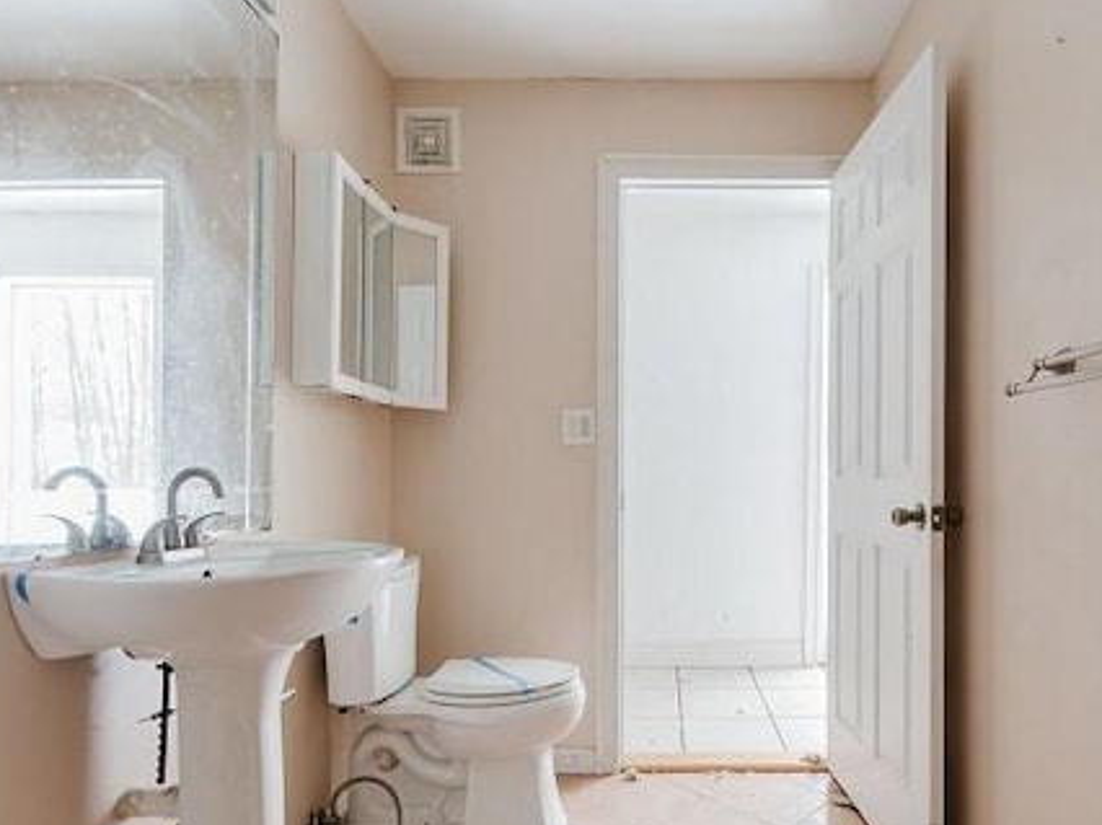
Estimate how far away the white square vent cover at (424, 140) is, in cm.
238.1
